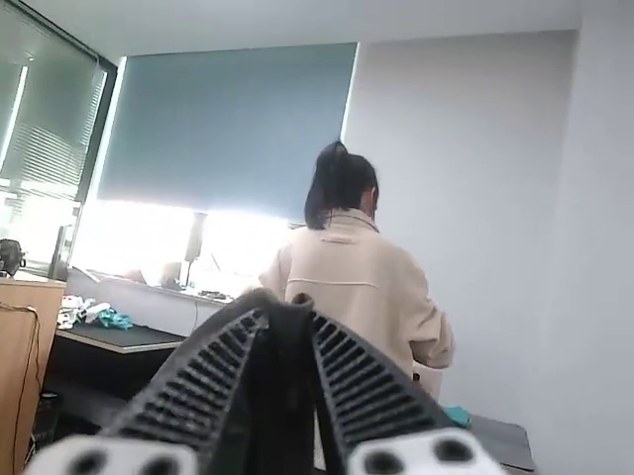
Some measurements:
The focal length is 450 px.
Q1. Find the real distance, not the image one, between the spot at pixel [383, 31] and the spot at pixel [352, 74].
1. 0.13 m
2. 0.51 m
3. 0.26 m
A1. 3.

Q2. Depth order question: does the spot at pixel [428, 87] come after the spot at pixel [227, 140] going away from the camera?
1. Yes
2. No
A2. 2.

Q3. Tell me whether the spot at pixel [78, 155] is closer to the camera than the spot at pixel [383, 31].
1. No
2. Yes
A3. 1.

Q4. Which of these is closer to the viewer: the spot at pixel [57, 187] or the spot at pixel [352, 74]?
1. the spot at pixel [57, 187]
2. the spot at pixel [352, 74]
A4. 2.

